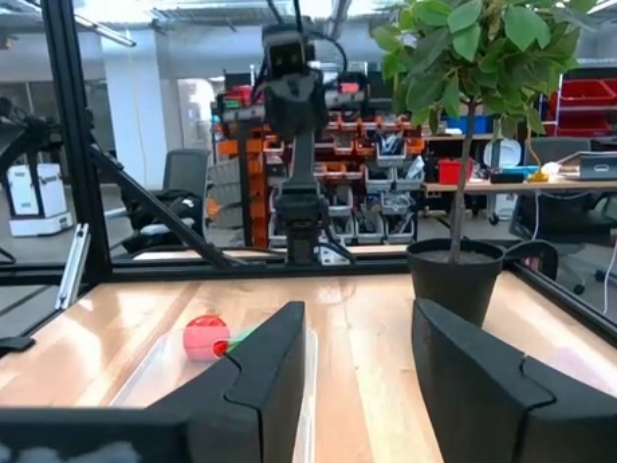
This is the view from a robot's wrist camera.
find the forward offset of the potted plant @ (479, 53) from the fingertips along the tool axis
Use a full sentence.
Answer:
The approach-axis offset between the TCP and the potted plant @ (479, 53) is 12.9 inches.
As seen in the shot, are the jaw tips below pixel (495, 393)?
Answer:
No.
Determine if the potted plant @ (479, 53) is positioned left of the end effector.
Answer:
no
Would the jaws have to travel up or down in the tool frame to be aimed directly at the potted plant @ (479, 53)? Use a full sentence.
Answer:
To aim directly at the potted plant @ (479, 53), the end effector must shift, in its own frame, up.
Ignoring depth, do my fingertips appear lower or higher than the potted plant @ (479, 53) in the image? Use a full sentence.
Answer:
The fingertips are lower in the image.
